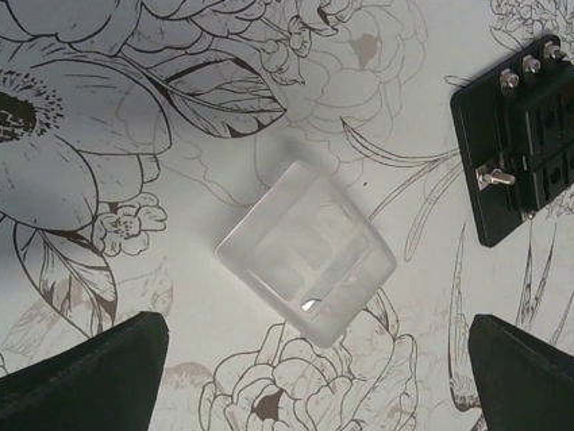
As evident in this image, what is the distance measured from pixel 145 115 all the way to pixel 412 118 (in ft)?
0.368

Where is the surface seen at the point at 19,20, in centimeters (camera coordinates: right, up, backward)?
(-7.2, 5.2, -15.0)

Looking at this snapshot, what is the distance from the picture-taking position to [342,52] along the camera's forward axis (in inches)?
7.92

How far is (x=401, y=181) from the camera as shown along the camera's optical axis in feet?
0.761

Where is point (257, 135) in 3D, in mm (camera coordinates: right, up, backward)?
(-10, 28, -193)

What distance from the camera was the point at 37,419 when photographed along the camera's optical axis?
0.084 meters

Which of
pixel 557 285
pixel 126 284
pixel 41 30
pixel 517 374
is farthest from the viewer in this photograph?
pixel 557 285

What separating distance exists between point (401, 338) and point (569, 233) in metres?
0.134

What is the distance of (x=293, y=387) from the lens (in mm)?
233

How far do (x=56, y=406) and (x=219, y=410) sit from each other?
0.135 metres

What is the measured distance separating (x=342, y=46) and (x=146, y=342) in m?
0.128

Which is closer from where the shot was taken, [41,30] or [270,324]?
[41,30]

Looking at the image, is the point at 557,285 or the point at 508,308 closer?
the point at 508,308

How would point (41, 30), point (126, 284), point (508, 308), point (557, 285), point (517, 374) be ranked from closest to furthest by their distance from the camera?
point (517, 374), point (41, 30), point (126, 284), point (508, 308), point (557, 285)

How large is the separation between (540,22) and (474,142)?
0.068 m

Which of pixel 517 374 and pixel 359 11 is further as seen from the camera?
pixel 359 11

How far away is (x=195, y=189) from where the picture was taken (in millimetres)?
187

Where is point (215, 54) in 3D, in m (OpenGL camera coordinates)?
(-0.023, 0.052, -0.178)

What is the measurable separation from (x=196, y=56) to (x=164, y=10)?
16mm

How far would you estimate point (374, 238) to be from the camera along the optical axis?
202mm

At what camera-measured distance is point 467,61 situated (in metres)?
0.233

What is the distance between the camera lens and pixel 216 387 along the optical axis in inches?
8.36

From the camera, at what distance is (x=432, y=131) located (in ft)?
0.765
